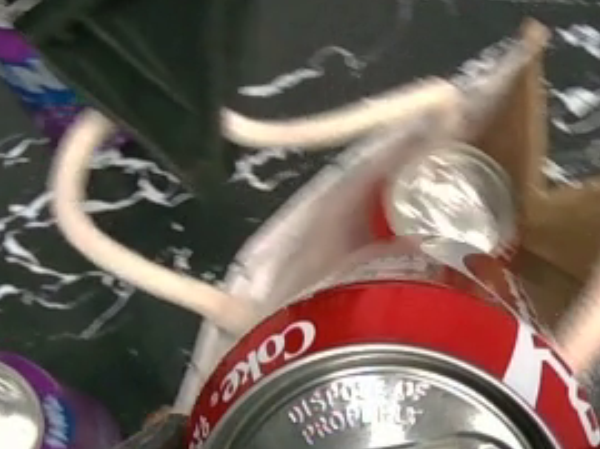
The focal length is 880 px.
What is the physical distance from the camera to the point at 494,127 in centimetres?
37.2

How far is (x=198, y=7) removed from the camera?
0.971ft

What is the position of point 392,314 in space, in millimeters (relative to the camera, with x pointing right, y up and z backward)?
(13, -12, -119)

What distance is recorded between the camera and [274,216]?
1.599 ft

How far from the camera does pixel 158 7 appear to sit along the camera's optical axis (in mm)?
298

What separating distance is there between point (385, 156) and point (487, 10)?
8.59 inches

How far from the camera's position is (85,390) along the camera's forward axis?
459mm

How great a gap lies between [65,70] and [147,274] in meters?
0.072

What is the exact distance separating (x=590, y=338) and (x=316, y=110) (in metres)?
0.314

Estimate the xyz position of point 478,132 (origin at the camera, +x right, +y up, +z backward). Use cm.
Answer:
(7.8, 4.0, -37.9)

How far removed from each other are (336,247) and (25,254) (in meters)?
0.203

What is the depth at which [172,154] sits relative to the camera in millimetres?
330

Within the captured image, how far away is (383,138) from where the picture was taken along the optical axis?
1.125ft

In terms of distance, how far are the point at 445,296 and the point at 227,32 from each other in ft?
0.652

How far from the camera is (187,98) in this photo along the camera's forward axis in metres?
0.315

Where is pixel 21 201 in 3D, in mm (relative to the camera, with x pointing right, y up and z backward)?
(-144, 10, -496)

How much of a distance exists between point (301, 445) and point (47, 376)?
0.265 m

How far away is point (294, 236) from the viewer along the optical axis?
334 mm
